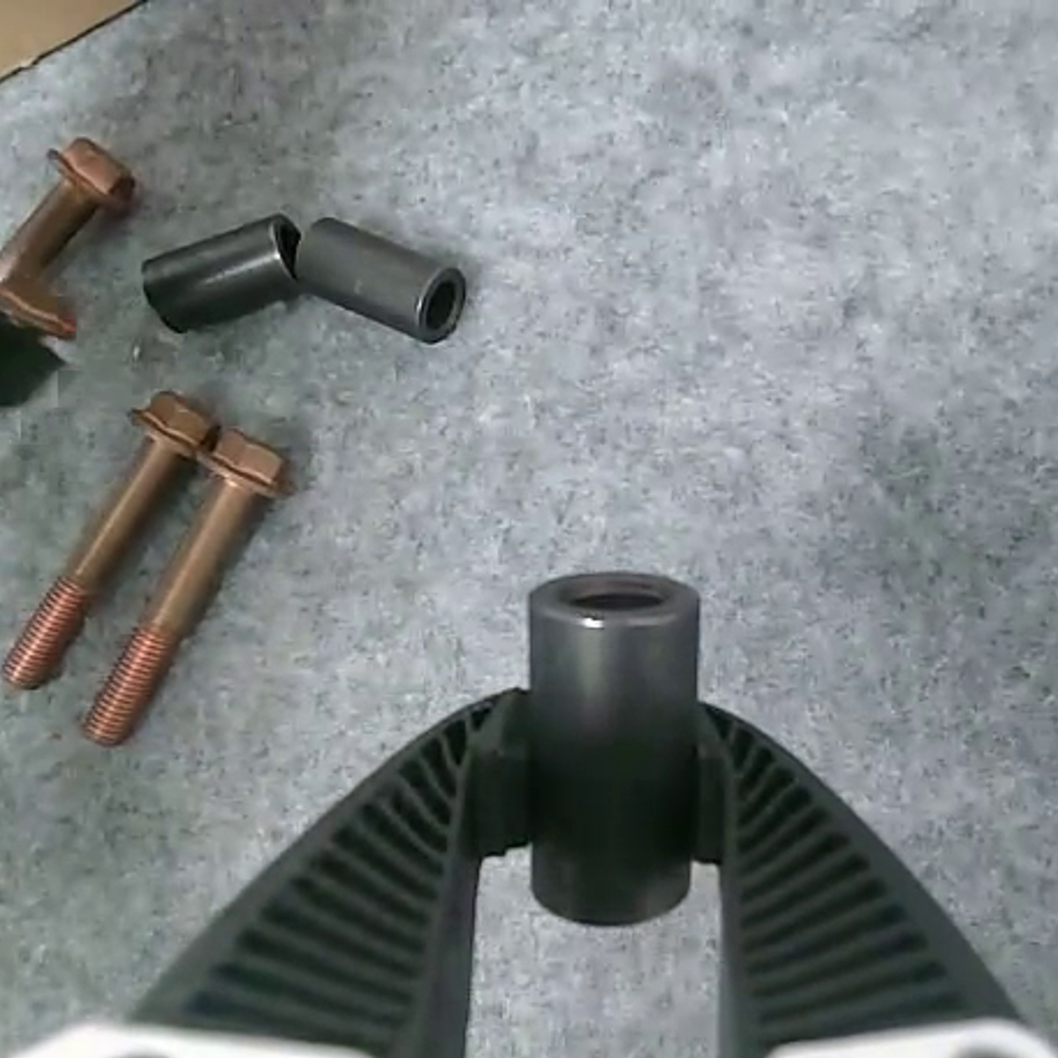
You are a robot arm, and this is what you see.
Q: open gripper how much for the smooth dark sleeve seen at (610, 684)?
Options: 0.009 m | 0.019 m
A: 0.019 m
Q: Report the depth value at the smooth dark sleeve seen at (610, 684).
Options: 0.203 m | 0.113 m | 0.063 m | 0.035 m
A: 0.113 m
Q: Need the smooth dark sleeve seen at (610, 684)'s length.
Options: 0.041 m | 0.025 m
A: 0.041 m
